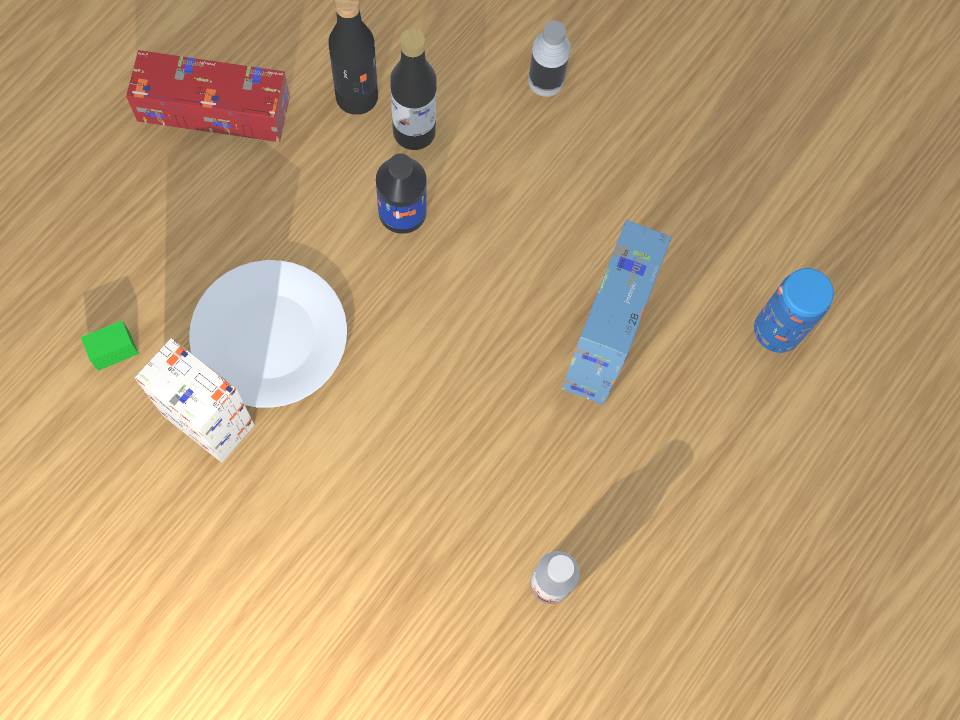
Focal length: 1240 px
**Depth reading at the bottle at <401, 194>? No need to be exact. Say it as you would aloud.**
one hundred fifty-nine centimetres

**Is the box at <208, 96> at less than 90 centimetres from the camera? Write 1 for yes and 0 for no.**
0

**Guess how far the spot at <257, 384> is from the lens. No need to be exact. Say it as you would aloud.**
one hundred sixty-one centimetres

